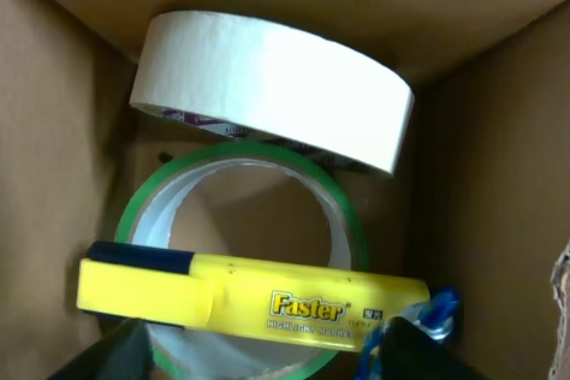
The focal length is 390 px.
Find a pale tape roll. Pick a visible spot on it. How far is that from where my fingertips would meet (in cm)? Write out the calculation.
Where the fingertips would meet: pixel (269, 338), depth ≈ 9.5 cm
Pale tape roll: pixel (232, 67), depth ≈ 9.4 cm
Forward = object depth - fingertip depth = 9.4 - 9.5 = -0.1 cm
Right of the fingertips ≈ -0.9 cm
Down from the fingertips ≈ -6.6 cm
Total distance = √(forward² + right² + down²) = √((-0.1)² + (-0.9)² + (-6.6)²) = 6.7 cm
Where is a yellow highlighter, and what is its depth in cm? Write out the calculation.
Pixel: (315, 307)
Edge pixels: (247, 337), (257, 260)
Apparent span = √((257 - 247)² + (337 - 260)²) = 78 px
Physical span ≈ 2.3 cm
Distance from the camera = focal length · physical span / apparent span = 390 · 2.3 / 78 = 11.5 cm
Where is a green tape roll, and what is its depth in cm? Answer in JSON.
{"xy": [155, 201], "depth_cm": 13.8}
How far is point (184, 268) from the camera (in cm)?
11.7
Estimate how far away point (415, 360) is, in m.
0.07
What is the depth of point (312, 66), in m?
0.09
